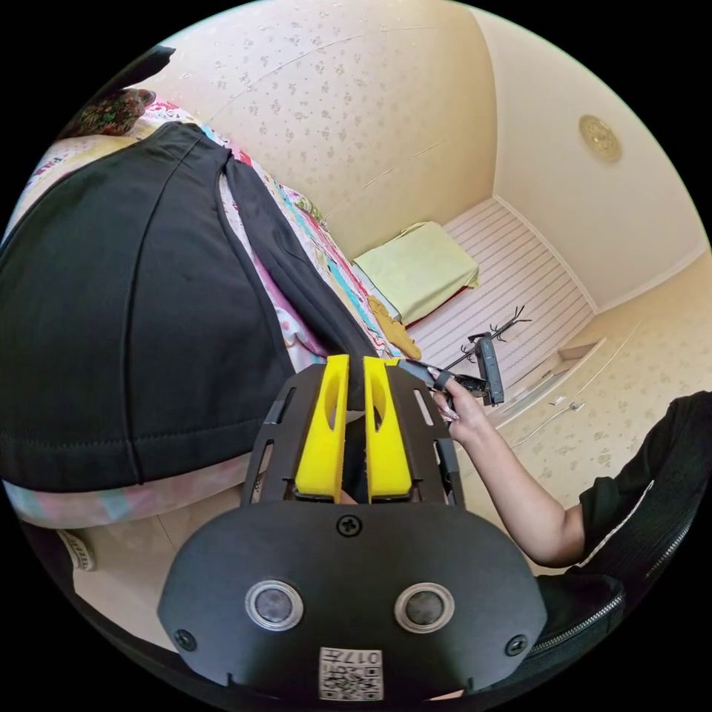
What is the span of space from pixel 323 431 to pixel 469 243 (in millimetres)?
3038

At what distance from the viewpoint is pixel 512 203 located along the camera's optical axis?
1.893 meters

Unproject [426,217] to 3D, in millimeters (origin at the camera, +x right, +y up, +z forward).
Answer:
(832, 1777, 2115)

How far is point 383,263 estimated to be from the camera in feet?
7.268

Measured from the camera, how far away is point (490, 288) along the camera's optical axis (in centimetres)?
218.2

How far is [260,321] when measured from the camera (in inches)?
7.46

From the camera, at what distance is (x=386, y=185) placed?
154.1cm

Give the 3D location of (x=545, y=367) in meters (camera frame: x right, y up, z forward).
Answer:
(2.279, -0.041, 1.951)

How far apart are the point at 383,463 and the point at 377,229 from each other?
8.130ft

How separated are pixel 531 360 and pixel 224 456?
2.876m

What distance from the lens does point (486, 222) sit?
7.021 feet

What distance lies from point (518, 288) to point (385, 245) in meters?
1.738

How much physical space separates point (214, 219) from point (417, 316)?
2.243m

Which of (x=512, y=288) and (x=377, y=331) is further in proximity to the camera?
(x=512, y=288)

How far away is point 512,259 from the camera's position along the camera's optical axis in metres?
2.064

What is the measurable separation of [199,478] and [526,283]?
10.228 feet

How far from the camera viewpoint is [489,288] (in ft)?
7.169

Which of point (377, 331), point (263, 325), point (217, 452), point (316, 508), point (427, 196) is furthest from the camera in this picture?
point (427, 196)

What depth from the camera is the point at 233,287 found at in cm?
17.6

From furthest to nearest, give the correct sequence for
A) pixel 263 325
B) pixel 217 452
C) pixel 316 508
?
pixel 263 325 → pixel 217 452 → pixel 316 508

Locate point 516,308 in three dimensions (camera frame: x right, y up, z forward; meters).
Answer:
(1.919, 0.677, 2.070)

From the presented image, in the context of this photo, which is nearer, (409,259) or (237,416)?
(237,416)

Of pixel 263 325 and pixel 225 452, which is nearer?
pixel 225 452
